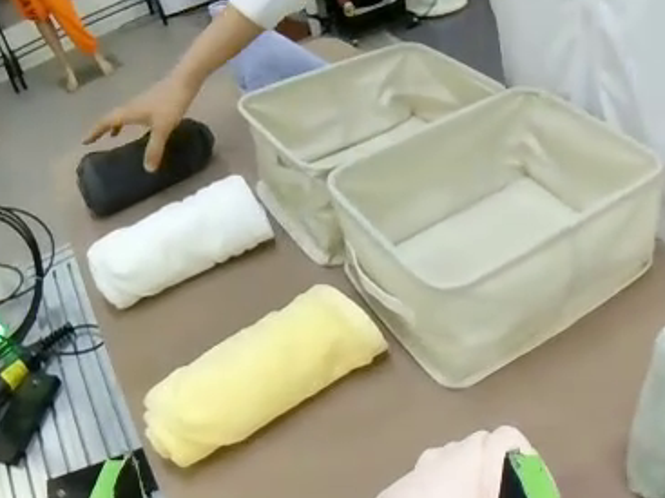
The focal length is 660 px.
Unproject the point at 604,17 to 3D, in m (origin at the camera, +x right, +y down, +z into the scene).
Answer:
(0.275, -0.237, 0.602)

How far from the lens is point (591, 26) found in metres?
0.626

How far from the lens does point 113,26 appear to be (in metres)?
4.084

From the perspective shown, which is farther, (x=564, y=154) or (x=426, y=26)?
(x=426, y=26)

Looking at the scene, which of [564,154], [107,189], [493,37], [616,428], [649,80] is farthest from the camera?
[493,37]

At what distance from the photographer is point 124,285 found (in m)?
0.726

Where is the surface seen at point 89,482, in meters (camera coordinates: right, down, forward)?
(-0.300, 0.286, 0.738)

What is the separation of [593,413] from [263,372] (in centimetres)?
30.0

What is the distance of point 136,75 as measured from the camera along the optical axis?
3.482 meters

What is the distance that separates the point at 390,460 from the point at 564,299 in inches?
8.62

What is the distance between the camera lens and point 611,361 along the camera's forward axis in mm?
586

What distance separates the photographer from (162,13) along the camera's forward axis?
4020 millimetres

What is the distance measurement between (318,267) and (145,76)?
3022 millimetres

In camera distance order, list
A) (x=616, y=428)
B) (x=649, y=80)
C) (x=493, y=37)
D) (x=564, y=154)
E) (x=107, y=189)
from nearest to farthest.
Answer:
(x=616, y=428)
(x=649, y=80)
(x=564, y=154)
(x=107, y=189)
(x=493, y=37)

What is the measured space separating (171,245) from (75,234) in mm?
256

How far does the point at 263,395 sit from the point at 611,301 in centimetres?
36.5

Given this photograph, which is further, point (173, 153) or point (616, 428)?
point (173, 153)

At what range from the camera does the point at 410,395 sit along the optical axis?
0.603 meters

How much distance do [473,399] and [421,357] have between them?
0.065m

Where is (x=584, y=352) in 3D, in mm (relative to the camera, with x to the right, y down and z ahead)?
(244, 98, 601)

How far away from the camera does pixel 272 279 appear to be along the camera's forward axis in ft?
2.479

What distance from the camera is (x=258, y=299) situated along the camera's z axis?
73.6 cm

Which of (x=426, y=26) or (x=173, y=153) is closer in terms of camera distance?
(x=173, y=153)
